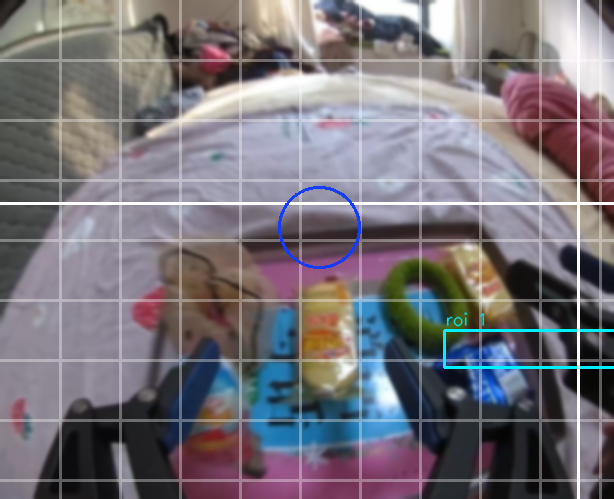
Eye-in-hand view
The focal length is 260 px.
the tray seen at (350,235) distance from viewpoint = 23.7 cm.
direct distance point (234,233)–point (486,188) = 35.0 cm.
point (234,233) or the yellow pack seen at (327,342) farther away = Point (234,233).
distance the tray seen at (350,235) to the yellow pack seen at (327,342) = 10.9 cm.
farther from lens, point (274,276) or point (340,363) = Point (274,276).
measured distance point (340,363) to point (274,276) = 10.6 cm.
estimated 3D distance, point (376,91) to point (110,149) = 93.8 cm.
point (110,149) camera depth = 63.9 cm.
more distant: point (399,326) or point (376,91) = Point (376,91).
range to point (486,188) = 30.9 cm.
